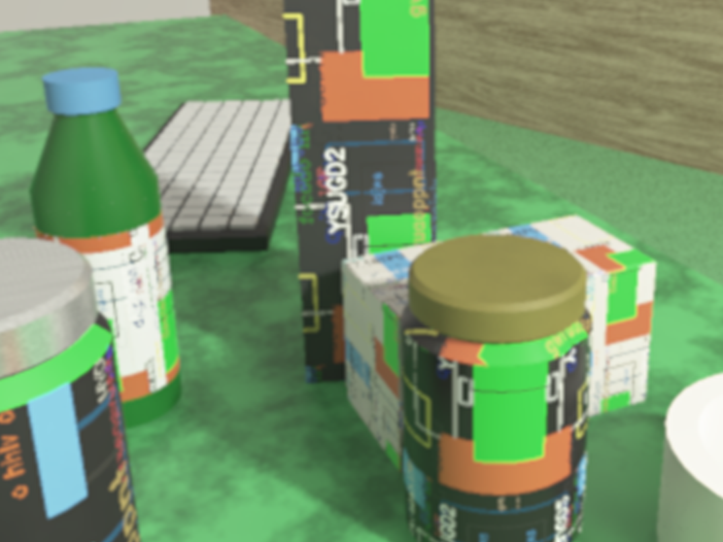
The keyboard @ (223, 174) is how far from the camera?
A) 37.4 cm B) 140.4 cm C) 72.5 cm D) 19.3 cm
C)

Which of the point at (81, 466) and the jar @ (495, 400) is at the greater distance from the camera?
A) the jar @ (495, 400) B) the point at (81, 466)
A)

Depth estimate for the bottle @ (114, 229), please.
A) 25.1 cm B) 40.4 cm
B)

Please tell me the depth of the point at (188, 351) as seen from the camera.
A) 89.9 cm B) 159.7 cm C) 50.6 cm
C)

